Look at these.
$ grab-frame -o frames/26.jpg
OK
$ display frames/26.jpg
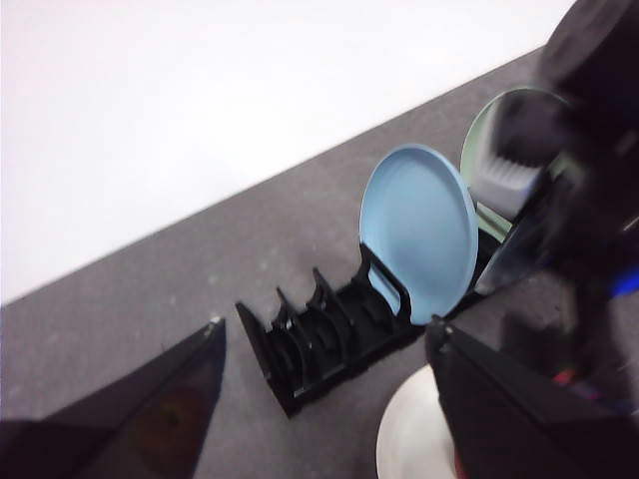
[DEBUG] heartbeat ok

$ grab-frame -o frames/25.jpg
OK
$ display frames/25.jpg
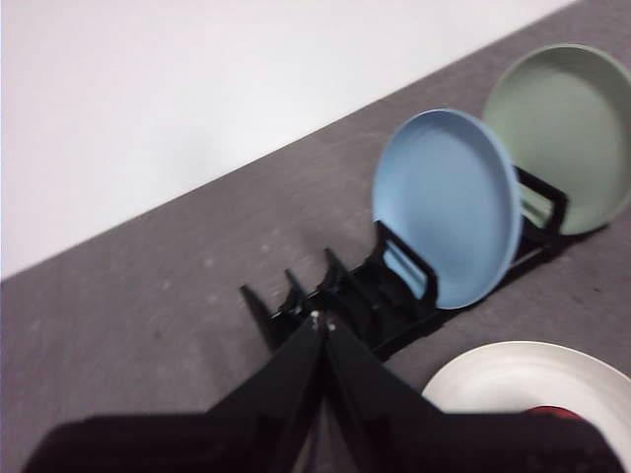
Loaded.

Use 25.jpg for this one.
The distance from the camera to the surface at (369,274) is 53.6 centimeters.
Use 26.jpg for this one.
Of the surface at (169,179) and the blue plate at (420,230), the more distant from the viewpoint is the surface at (169,179).
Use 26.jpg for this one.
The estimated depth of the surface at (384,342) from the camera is 51.8 centimeters.
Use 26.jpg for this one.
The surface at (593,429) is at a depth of 6.4 centimeters.
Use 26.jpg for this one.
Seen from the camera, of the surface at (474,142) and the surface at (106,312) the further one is the surface at (106,312).
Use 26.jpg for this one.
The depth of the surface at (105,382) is 60.1 centimeters.
